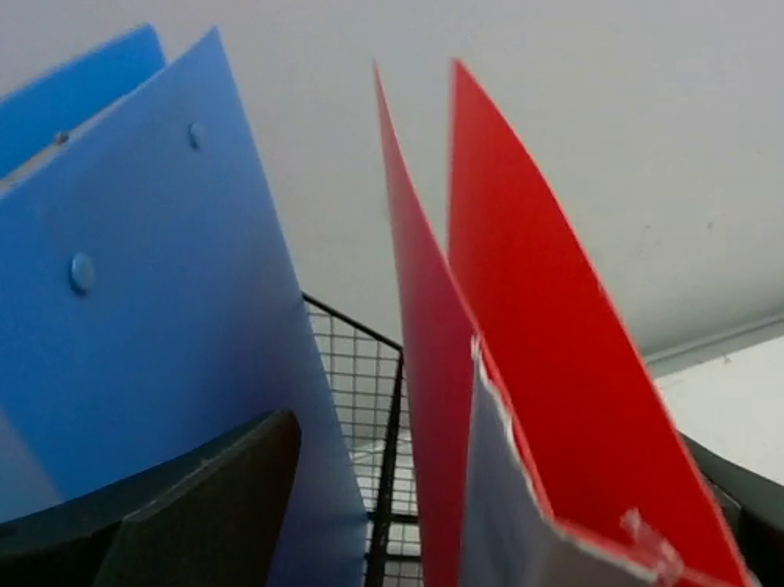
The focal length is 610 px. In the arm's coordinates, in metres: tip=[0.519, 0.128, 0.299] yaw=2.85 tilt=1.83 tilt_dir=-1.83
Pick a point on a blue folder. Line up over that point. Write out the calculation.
Blue folder: at (149, 318)
Spot straight below the gripper: below the image
Gap right in the image ≈ -0.070 m
Gap up in the image ≈ 0.003 m
Image right, in the arm's axes = (cos(yaw), sin(yaw)) = (cos(2.85), sin(2.85)) = (-0.958, 0.287)
Image up, in the arm's axes = (-sin(yaw), cos(yaw)) = (-0.287, -0.958)
Move = gap right · image right + gap up · image up = -0.070 · (-0.958, 0.287) + 0.003 · (-0.287, -0.958) = (0.066, -0.023) m
New position = tip + move = (0.519, 0.128) + (0.066, -0.023) = (0.585, 0.105) m
Distance to move = √(0.066² + (-0.023)²) = 0.070 m
Lined up already (within 0.02 m)? 0.070 ≥ 0.02, so no
